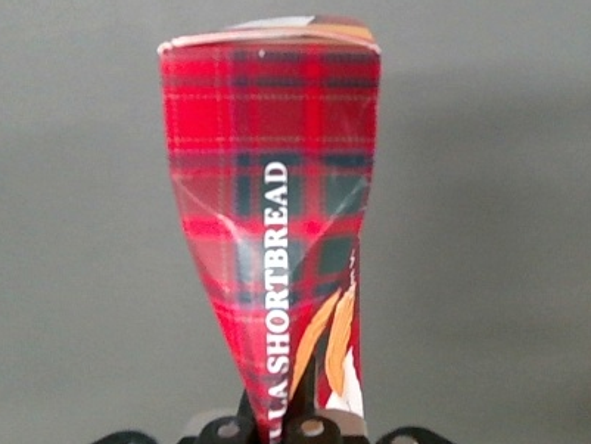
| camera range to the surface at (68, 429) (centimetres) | 59 |
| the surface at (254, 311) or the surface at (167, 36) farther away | surface at (167, 36) |
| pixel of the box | (276, 222) |
